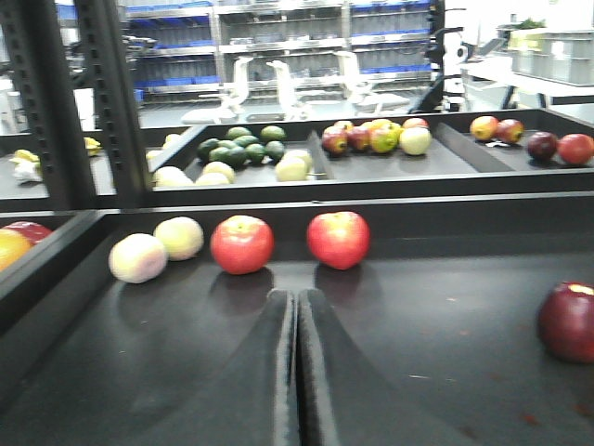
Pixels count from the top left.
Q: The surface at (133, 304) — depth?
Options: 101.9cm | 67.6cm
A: 67.6cm
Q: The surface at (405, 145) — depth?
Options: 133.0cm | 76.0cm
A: 133.0cm
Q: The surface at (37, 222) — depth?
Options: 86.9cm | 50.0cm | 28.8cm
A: 86.9cm
